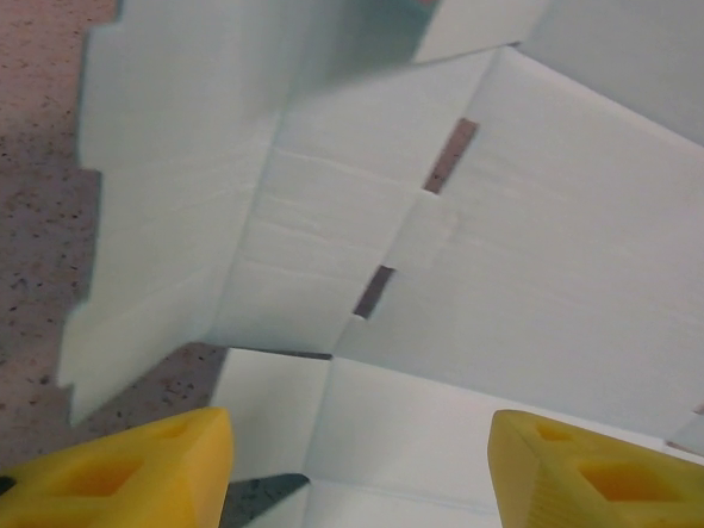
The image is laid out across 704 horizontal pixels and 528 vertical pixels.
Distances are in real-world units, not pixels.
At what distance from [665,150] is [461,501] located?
13.0 centimetres

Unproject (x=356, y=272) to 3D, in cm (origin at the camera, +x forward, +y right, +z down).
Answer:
(13.0, 0.1, 0.2)

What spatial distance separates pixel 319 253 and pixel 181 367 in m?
0.103

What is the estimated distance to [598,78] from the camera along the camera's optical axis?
0.331ft

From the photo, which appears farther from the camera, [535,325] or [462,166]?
[535,325]

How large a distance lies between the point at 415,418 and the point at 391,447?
0.013 meters

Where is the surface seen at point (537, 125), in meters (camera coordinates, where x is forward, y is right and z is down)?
(0.108, 0.043, -0.032)

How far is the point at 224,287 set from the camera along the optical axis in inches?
4.98

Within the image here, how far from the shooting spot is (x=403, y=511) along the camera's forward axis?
0.158 meters

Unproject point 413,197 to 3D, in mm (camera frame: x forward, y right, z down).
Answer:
(117, 16, -17)

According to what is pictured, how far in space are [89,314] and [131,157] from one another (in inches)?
1.27

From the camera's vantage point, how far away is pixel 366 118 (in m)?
0.101

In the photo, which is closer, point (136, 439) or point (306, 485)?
point (136, 439)

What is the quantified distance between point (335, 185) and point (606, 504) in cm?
8.1

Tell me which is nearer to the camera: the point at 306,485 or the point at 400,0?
the point at 400,0

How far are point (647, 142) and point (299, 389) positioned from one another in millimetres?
115

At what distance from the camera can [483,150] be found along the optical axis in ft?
0.364

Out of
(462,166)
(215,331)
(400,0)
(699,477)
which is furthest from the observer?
(215,331)

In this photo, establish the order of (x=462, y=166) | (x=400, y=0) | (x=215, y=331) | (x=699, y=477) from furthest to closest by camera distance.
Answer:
(x=215, y=331), (x=462, y=166), (x=400, y=0), (x=699, y=477)

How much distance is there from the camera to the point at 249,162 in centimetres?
10.2

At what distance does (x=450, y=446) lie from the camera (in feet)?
0.540

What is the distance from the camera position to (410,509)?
159 millimetres

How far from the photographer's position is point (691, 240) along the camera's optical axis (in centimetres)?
13.0
